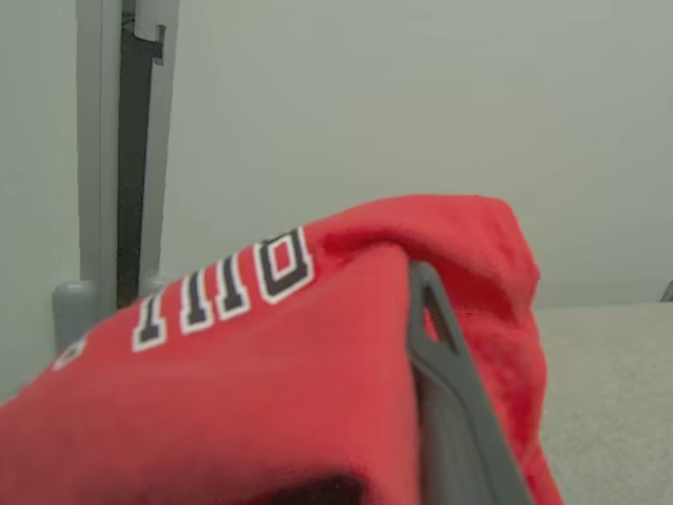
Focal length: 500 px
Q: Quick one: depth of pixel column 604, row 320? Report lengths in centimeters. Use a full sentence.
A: From the viewpoint of this photo, pixel column 604, row 320 is 41.9 cm away.
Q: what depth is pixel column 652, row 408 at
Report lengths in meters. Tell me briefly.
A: Pixel column 652, row 408 sits 0.306 m from the camera.
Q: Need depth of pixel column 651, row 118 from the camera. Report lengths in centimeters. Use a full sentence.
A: The distance between the lens and pixel column 651, row 118 is 74.5 cm.
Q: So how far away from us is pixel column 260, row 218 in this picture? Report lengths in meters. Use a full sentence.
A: From the viewpoint of this photo, pixel column 260, row 218 is 0.590 m away.
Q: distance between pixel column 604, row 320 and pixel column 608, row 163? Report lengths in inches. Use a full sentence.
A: A straight line from pixel column 604, row 320 to pixel column 608, row 163 would be 17.8 in long.
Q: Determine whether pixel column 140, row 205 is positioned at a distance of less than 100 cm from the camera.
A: yes
